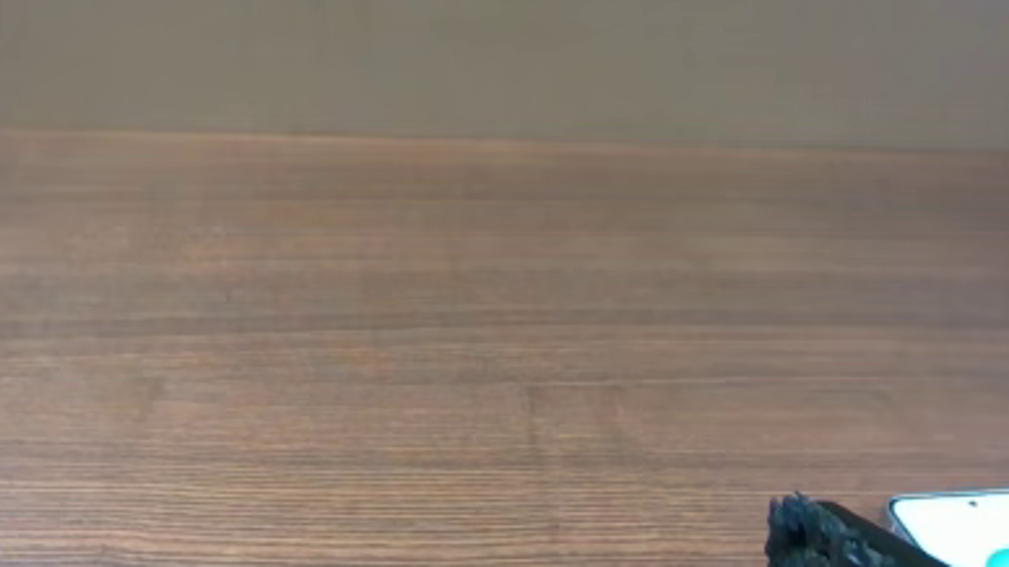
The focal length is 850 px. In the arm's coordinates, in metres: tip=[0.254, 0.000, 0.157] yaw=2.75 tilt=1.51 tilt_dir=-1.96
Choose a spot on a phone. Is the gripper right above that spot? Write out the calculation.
Phone: pixel (1002, 534)
Where the gripper would land: below the picture
Gap right in the picture ≈ 0.234 m
Gap up in the picture ≈ 0.151 m
Picture right, in the arm's axes = (cos(yaw), sin(yaw)) = (cos(2.75), sin(2.75)) = (-0.924, 0.382)
Picture up, in the arm's axes = (-sin(yaw), cos(yaw)) = (-0.382, -0.924)
Move = gap right × picture right + gap up × picture up = 0.234 × (-0.924, 0.382) + 0.151 × (-0.382, -0.924) = (-0.274, -0.050) m
Target = tip + move = (0.254, 0.000) + (-0.274, -0.050) = (-0.020, -0.050) m
Length of the move = √((-0.274)² + (-0.050)²) = 0.279 m
Lined up (within 0.02 m)? 0.279 ≥ 0.02, so no
